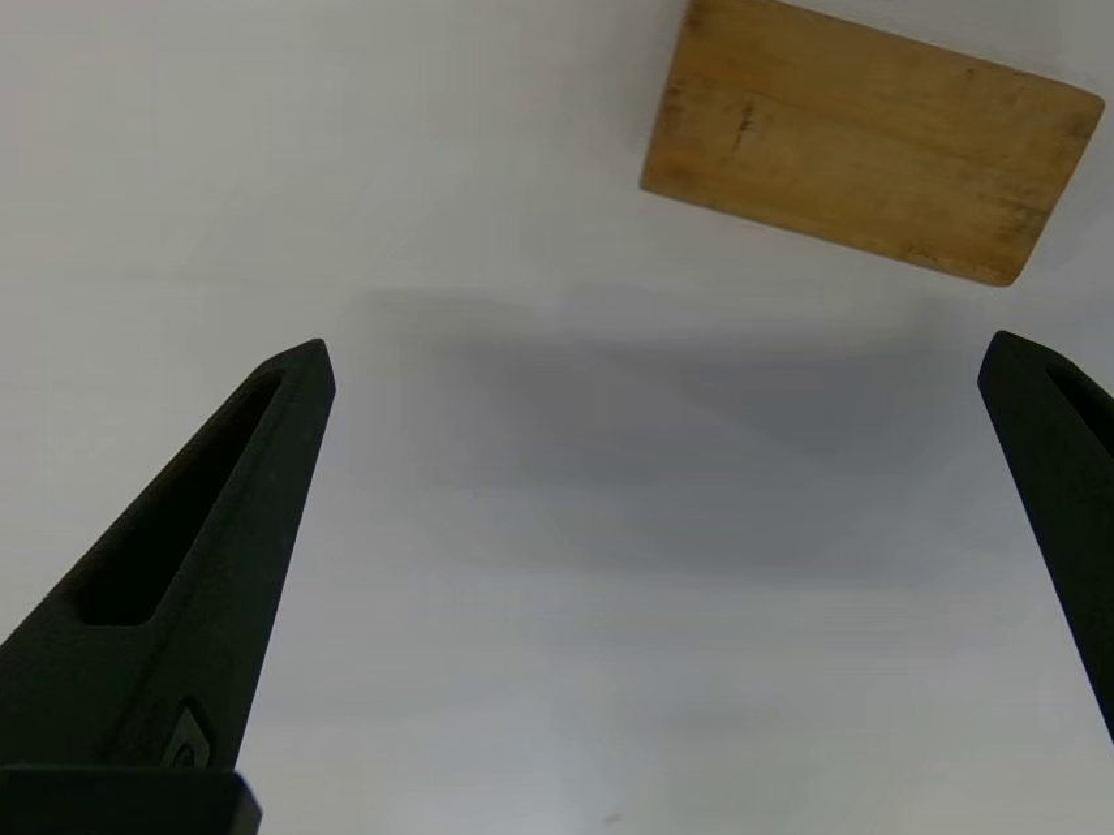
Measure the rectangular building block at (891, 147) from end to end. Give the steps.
Actual size ≈ 6.6 cm
Endpoints: (665, 83), (1061, 196)
Size in the image = sqrt((1061 - 665)^2 + (196 - 83)^2) = 412 px
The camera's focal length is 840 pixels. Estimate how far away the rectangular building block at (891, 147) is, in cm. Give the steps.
Distance from the camera = focal length * actual size / size in the image = 840 * 6.6 / 412 = 13.5 cm
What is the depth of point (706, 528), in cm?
18.8
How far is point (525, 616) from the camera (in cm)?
20.1
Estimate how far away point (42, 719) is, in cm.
6.8
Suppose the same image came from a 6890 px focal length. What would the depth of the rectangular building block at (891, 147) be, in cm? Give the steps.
Distance from the camera = focal length * actual size / size in the image = 6890 * 6.6 / 412 = 110.4 cm
